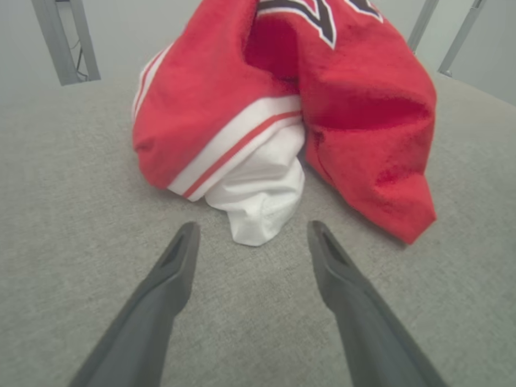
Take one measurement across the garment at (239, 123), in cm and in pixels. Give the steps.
Physical size ≈ 15.8 cm
Edge pixels: (133, 123), (433, 123)
Size in the image = 433 − 133 = 300 px
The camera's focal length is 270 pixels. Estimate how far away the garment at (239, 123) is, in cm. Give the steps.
Distance = focal length × physical size / size in the image = 270 × 15.8 / 300 = 14.2 cm
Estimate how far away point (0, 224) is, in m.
0.131
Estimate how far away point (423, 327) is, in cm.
13.0
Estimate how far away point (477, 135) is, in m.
0.288
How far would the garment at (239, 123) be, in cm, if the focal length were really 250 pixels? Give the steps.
Distance = focal length × physical size / size in the image = 250 × 15.8 / 300 = 13.2 cm
